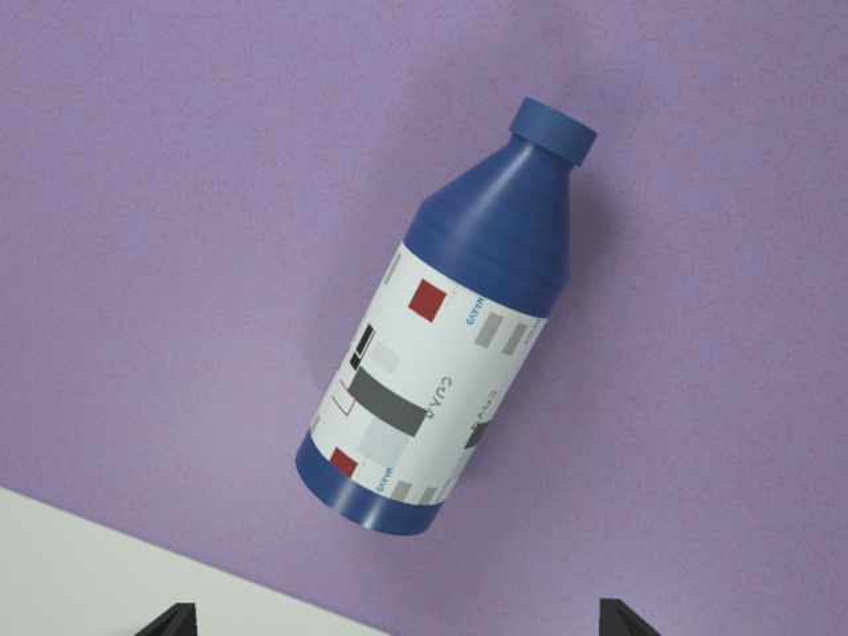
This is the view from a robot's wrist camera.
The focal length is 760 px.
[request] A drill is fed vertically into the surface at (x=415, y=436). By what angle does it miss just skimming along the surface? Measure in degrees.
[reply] 71 degrees
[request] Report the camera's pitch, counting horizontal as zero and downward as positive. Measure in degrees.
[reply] 75 degrees
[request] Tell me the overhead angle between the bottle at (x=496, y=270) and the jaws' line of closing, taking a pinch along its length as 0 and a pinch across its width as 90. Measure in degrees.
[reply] 62 degrees
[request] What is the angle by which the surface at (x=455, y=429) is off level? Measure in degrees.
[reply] 43 degrees
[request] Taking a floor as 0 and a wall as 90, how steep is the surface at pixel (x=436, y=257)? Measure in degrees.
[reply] 25 degrees
